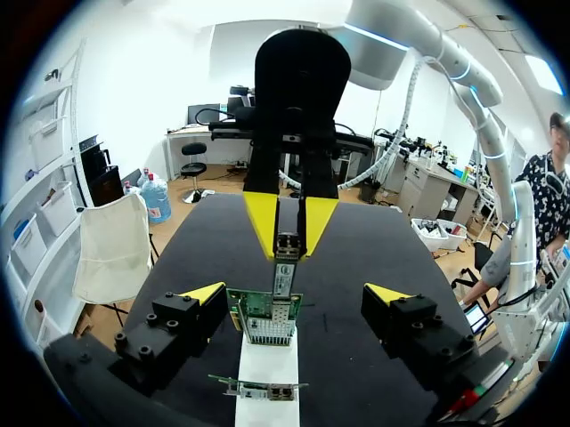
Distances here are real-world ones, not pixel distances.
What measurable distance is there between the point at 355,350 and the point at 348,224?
34.8cm

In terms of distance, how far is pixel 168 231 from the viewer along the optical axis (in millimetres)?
1510

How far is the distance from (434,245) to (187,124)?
3849 mm

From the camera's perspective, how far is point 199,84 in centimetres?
218.8

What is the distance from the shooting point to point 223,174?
2694 millimetres

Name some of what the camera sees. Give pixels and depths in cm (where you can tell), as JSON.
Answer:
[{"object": "board", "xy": [297, 296]}, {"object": "module", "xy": [283, 268], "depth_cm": 12.4}]

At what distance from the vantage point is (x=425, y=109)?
6.920ft

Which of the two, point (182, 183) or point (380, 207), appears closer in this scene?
point (380, 207)

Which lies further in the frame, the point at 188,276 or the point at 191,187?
the point at 191,187

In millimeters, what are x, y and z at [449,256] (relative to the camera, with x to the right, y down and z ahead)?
(1770, 444, 1553)

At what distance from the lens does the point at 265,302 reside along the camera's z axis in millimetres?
152

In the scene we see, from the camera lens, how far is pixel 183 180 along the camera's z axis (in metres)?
2.480

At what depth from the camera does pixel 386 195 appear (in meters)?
2.535

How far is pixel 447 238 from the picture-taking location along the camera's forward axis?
1.460 m

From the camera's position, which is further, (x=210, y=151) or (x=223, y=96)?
(x=210, y=151)

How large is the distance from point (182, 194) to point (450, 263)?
10.882 feet

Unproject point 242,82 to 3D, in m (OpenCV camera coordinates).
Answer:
(-0.780, -2.073, 2.240)

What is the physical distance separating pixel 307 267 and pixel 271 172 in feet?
0.892
